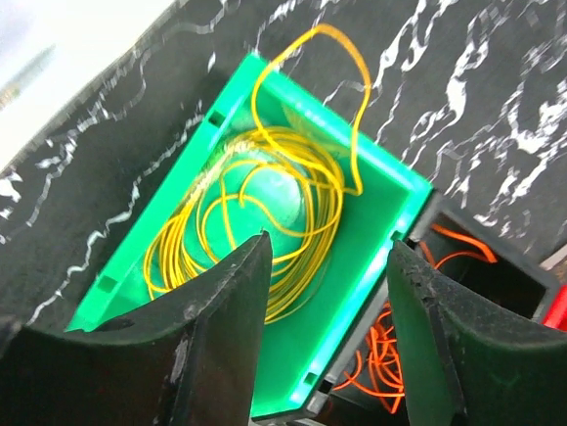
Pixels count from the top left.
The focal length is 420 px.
Does the green bin at x=394, y=213 appear to the left or to the right of the black bin at x=504, y=284 in the frame? -> Left.
Considering only the image's vertical axis, to reach the black bin at x=504, y=284, which way does the green bin at x=394, y=213 need to move? -> Down.
